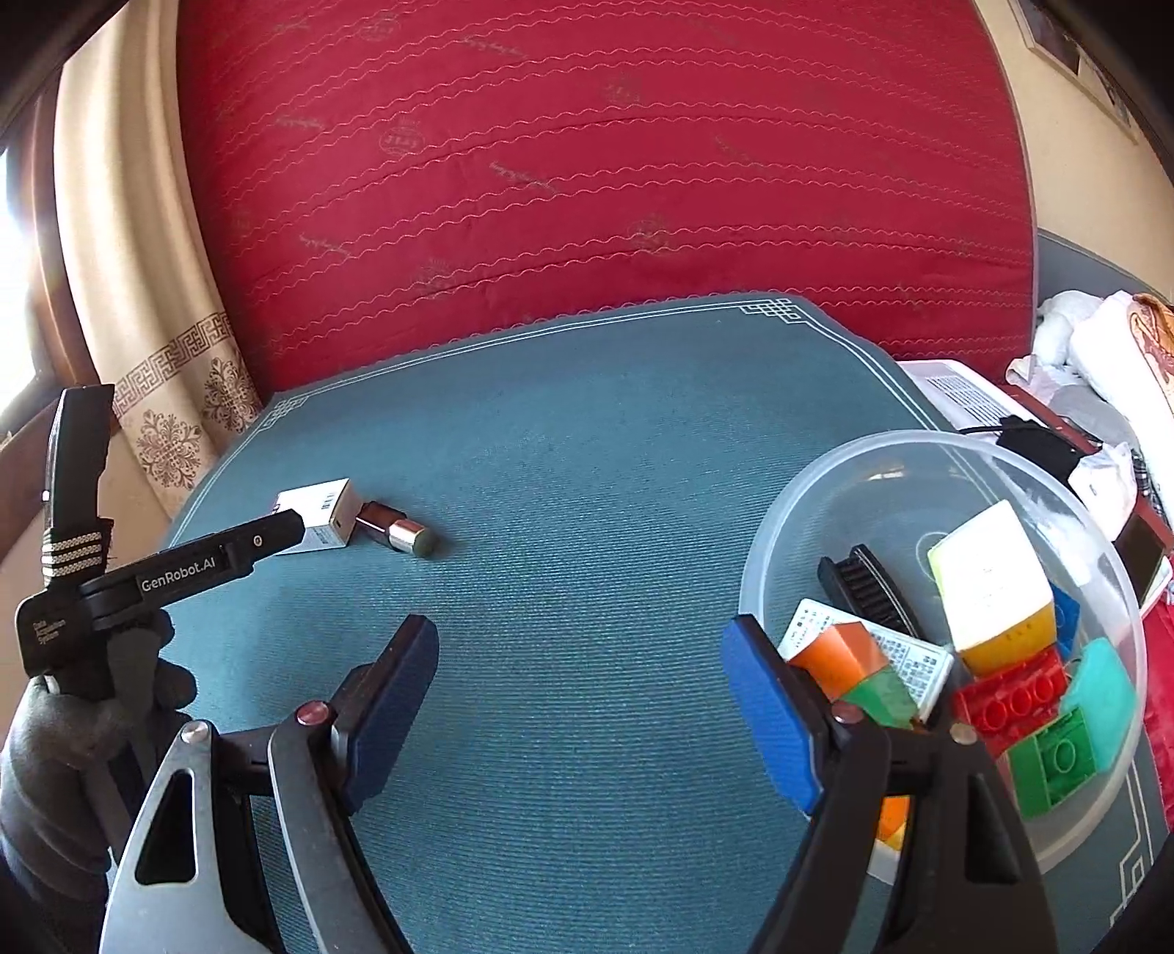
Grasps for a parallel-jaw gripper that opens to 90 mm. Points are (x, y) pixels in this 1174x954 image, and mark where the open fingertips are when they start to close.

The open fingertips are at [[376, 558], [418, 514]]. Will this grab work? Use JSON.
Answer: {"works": true}

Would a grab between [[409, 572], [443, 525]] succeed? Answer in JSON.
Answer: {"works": true}

